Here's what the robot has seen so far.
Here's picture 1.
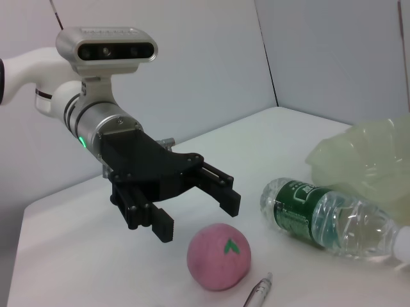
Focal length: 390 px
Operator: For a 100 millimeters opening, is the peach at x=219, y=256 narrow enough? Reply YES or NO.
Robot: YES
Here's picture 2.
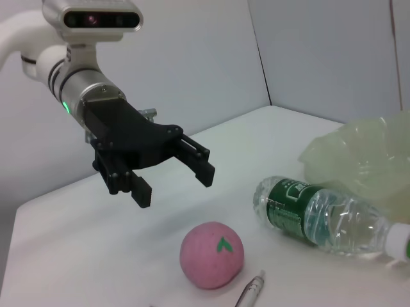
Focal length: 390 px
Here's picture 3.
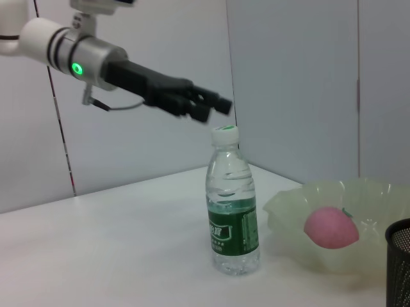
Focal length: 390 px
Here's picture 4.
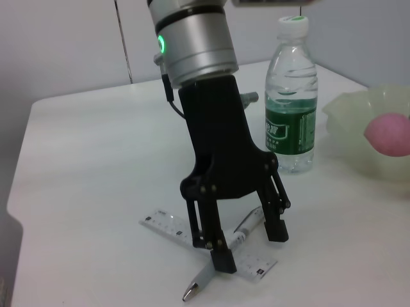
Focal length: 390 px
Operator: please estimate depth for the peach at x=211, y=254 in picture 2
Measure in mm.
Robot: 391
